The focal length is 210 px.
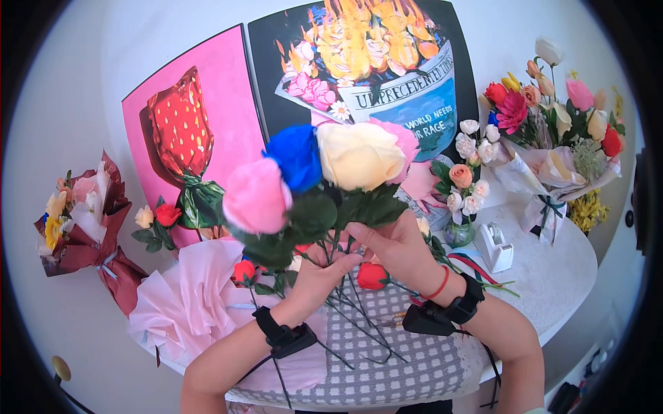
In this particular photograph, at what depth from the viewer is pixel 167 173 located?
1.459 feet

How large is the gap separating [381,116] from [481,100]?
0.873ft

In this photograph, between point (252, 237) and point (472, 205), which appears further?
point (472, 205)

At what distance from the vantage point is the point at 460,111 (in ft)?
1.144

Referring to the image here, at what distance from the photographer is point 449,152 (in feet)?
1.278

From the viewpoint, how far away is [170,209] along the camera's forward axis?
1.433 ft

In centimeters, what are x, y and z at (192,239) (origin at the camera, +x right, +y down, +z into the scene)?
(-38.9, 10.6, 51.9)

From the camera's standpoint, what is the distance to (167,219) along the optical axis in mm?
435

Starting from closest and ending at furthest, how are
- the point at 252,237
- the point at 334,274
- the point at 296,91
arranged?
the point at 252,237, the point at 334,274, the point at 296,91

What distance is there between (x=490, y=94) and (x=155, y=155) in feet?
2.679

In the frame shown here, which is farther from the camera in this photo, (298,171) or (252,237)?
(252,237)

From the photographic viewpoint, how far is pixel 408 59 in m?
0.323

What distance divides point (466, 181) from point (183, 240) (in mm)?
720

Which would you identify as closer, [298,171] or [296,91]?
[298,171]

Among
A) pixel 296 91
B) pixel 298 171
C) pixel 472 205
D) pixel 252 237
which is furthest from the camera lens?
pixel 296 91

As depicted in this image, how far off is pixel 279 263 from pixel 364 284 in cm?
21.2

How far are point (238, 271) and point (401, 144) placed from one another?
0.402 meters

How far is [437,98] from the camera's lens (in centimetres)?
34.8

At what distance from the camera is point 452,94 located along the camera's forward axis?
1.113 feet

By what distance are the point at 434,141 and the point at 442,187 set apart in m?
0.097

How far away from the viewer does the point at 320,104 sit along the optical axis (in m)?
0.380

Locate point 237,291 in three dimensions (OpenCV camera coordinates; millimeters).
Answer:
(-192, 189, 397)

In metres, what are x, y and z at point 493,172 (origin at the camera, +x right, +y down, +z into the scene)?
(0.352, -0.064, 0.347)
